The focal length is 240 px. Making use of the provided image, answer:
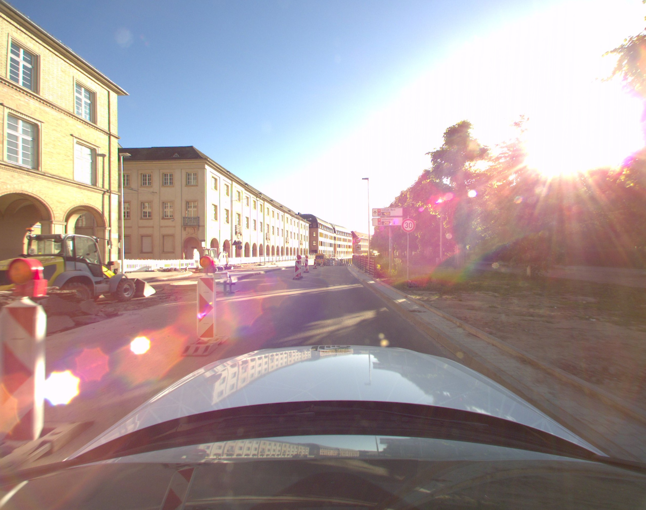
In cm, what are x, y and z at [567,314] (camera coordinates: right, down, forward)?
(517, 129, 522)

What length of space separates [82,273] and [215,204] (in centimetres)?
2695

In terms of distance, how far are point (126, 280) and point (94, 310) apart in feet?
11.5

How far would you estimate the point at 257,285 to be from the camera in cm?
1193

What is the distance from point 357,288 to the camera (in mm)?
11159

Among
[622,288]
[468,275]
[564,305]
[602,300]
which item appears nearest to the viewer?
[564,305]

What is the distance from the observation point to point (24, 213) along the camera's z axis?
1512cm

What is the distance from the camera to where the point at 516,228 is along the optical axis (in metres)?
11.3

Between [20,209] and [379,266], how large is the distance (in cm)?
2313

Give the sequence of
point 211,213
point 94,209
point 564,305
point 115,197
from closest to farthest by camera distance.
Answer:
point 564,305
point 94,209
point 115,197
point 211,213

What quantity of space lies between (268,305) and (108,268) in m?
6.61

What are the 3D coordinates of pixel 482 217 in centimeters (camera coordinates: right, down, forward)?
(818, -186, 1277)

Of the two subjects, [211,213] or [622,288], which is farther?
[211,213]

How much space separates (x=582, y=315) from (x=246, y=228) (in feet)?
139

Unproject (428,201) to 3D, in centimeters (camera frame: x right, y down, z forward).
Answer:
(811, -416, 1943)

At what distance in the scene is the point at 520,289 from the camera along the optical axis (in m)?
8.96

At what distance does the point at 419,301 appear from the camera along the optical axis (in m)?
6.84

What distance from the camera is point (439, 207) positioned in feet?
62.7

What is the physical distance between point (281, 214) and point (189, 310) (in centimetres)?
5718

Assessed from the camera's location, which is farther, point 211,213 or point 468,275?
point 211,213

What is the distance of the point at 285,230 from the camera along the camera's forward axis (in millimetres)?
65026

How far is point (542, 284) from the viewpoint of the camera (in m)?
9.91

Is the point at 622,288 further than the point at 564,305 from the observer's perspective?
Yes
